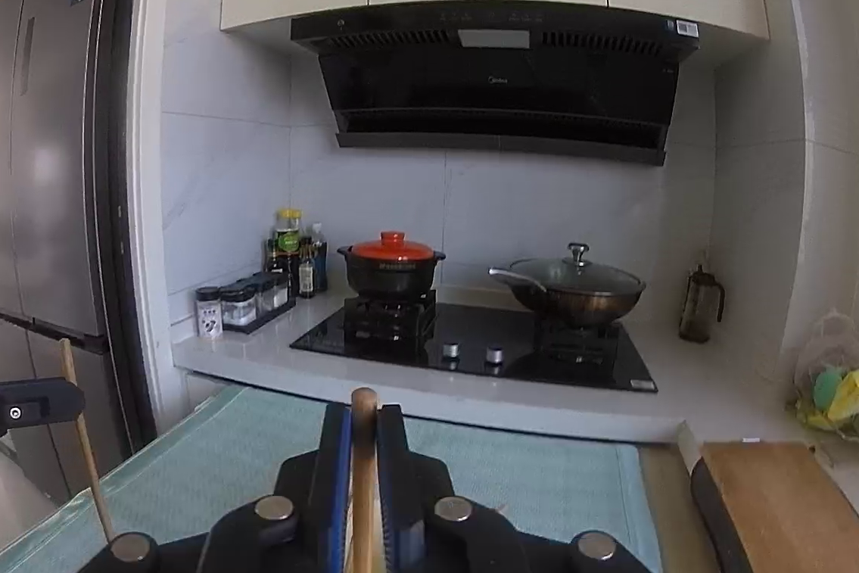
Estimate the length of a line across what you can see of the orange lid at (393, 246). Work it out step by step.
Physical size ≈ 17.0 cm
Endpoints: (353, 246), (427, 246)
Apparent size = 427 − 353 = 74 px
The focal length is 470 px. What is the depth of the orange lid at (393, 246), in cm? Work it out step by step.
Depth = focal length × physical size ÷ apparent size = 470 × 17.0 ÷ 74 = 108.0 cm
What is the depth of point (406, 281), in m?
1.027
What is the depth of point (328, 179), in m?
1.372
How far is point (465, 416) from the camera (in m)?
0.765
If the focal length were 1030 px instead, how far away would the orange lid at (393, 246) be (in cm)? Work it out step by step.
Depth = focal length × physical size ÷ apparent size = 1030 × 17.0 ÷ 74 = 236.6 cm
